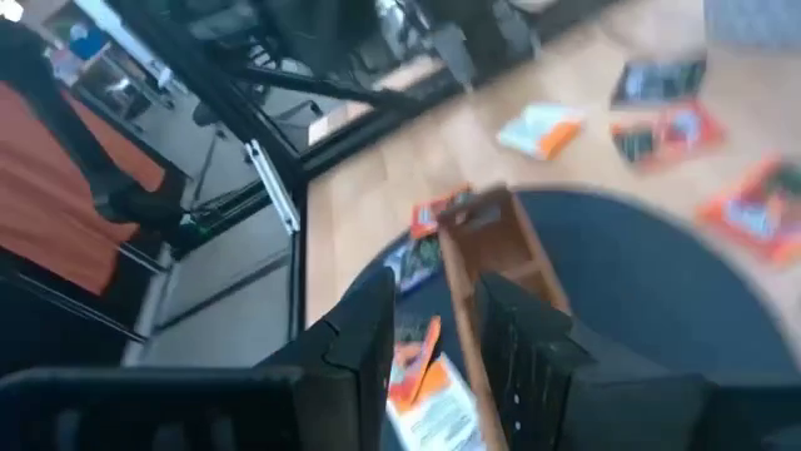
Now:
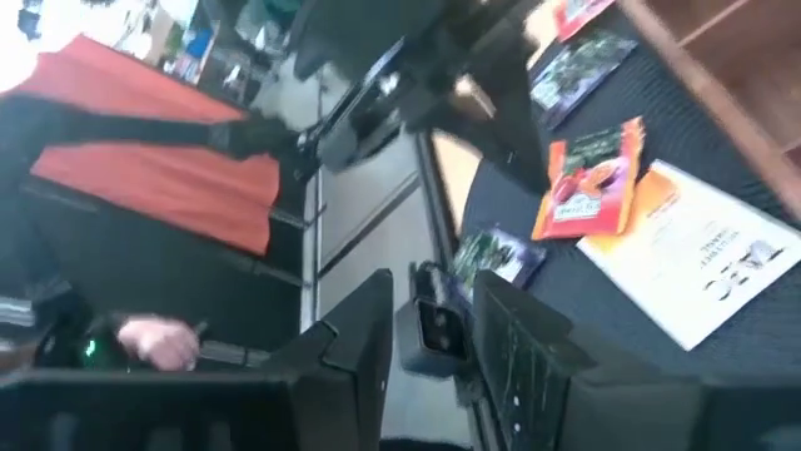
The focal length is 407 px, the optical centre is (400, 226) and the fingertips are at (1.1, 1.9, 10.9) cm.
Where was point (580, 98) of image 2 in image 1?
[412, 285]
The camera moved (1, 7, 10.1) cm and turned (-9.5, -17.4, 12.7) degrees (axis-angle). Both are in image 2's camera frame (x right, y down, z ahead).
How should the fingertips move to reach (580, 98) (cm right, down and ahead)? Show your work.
In image 1: (412, 285)
Lens distortion: small
Corrected for the turn = (412, 285) rotated by (9.5, 17.4, -12.7) degrees = (545, 200)
Shift in y = 200 - 98 = 102 px
Pixels from centre = 200 - 226 = -26 px
Depth = (focal length × move down - pixels from centre × move ahead) / shift = (407 × 7 - (-26) × 10.1) / 102 = (2849 - (-262.6)) / 102 = 3111.6 / 102 = 30.5 cm
Right of the camera ≈ 13.6 cm
Down from the camera ≈ -9.7 cm
Offset = (right, down, depth) - fingertips = (13.6, -9.7, 30.5) - (1.1, 1.9, 10.9) = (12.5, -11.6, 19.6) cm
Between the fingers? no
